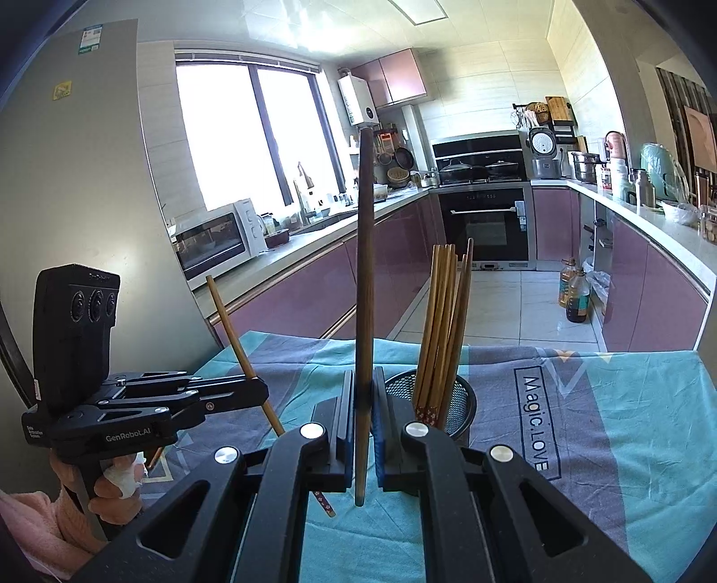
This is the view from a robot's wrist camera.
Q1. In terms of distance to the camera, which is greater: the surface at (x=303, y=377) or the surface at (x=395, y=266)?
A1. Farther: the surface at (x=395, y=266)

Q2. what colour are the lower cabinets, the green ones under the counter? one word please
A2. purple

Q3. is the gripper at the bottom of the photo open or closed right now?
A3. closed on a stick

Q4. Looking at this photo, what's the depth of the surface at (x=530, y=195)? Use m.
A4. That's 1.667 m.

Q5. Estimate, in the real 3D scene, the distance from the surface at (x=471, y=236) to the spot at (x=365, y=278). Use m.
A5. My estimate is 2.319 m.

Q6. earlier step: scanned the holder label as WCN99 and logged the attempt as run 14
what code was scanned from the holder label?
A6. it was WCN99

Q7. What's the z-distance of the spot at (x=365, y=278) from the camera? Use m.
A7. Estimated at 0.087 m.

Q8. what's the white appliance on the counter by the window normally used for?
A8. it's a microwave, used for heating up food.

